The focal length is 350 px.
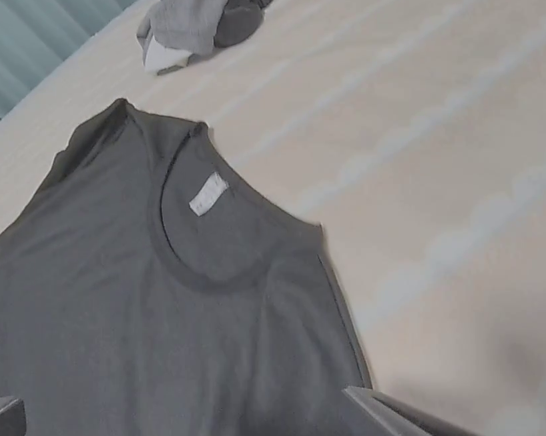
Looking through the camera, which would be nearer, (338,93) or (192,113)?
(338,93)

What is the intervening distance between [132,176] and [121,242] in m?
0.076

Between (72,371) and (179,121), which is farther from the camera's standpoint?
(179,121)

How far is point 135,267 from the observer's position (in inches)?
9.21

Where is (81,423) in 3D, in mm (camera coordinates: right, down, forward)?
(-111, 129, 171)

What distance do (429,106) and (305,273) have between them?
134 mm

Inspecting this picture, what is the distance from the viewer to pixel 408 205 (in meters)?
0.183

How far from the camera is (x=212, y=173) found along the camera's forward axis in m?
0.262

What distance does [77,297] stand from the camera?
9.42 inches

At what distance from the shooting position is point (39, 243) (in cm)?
30.8

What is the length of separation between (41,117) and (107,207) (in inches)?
23.21

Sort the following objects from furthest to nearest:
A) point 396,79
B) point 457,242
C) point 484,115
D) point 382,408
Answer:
point 396,79 → point 484,115 → point 457,242 → point 382,408

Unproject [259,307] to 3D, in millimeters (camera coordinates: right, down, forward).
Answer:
(-6, 46, 179)

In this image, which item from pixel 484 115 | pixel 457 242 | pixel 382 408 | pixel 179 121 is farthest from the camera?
pixel 179 121

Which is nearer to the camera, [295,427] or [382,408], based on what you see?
[382,408]

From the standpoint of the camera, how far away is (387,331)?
0.151m

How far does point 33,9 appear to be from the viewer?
3.549ft

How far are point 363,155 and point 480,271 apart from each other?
0.097 meters

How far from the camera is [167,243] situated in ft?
0.771

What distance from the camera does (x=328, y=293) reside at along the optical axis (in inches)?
6.68

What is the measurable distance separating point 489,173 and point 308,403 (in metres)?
0.142

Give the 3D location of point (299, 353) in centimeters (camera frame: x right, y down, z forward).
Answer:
(1.4, 6.2, 15.7)

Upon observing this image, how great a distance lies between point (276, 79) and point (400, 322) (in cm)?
23.6
